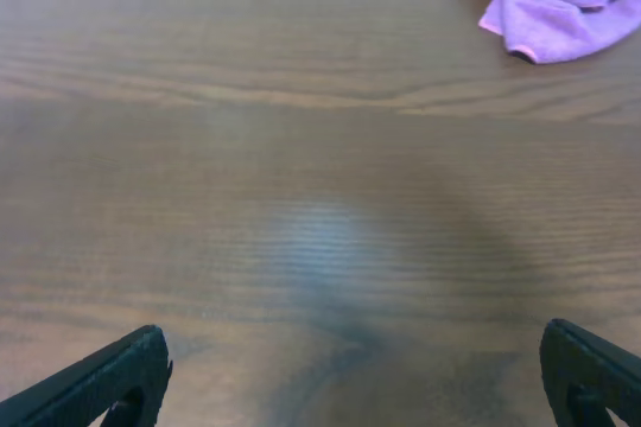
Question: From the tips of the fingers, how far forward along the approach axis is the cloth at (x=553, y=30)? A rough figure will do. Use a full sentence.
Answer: The fingertips would come level with the cloth at (x=553, y=30) after a forward move of 12 in.

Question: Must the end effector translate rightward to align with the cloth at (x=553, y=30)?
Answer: Yes

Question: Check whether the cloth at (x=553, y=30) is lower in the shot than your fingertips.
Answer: No.

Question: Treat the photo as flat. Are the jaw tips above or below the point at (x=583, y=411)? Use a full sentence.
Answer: In the photo, the jaw tips are above the point at (x=583, y=411).

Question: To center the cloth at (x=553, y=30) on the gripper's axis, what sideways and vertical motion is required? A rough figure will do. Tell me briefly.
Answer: Move 7 in to the right and 3 in up.

